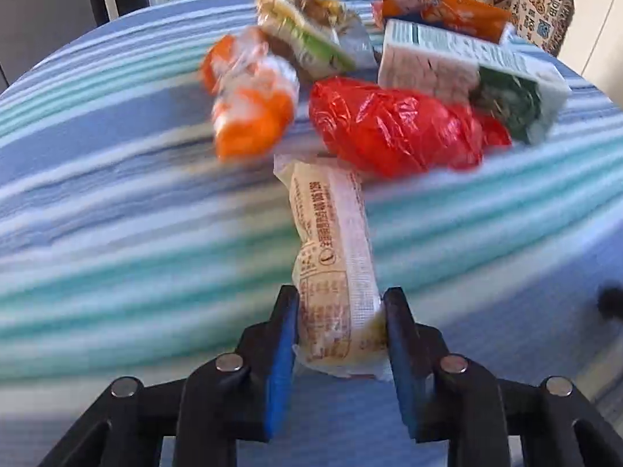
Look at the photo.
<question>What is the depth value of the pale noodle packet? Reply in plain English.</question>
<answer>It's 4.7 inches away.</answer>
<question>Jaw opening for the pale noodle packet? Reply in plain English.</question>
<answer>1.1 inches or so.</answer>
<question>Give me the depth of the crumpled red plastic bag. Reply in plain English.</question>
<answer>Roughly 5.1 inches from the viewpoint.</answer>
